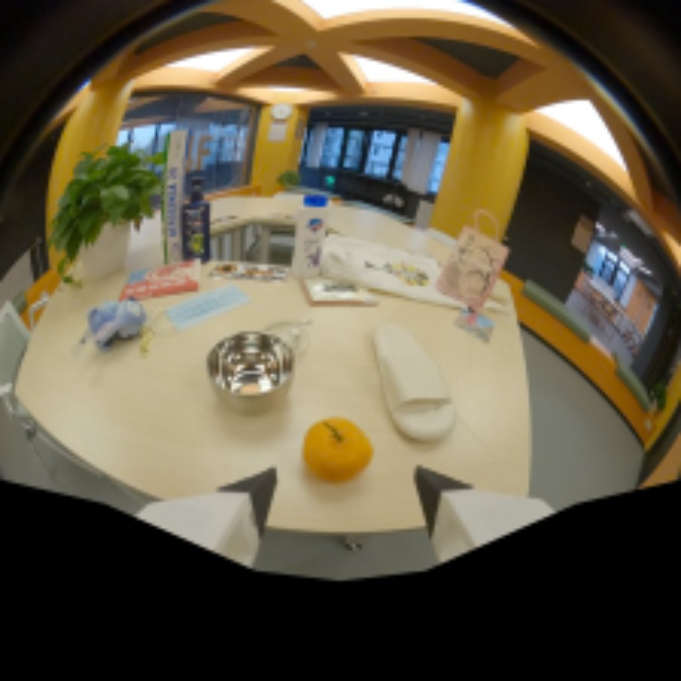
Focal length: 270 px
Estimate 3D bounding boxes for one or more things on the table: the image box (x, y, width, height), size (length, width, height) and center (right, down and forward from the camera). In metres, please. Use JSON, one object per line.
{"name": "orange fruit", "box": [304, 417, 70, 63], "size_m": [0.064, 0.059, 0.072], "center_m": [-0.006, 0.119, 0.260]}
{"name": "white slipper", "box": [374, 322, 79, 119], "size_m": [0.231, 0.096, 0.041], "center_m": [0.101, 0.050, 0.401]}
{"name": "metal bowl", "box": [207, 331, 88, 86], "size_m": [0.108, 0.103, 0.061], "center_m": [-0.114, 0.049, 0.326]}

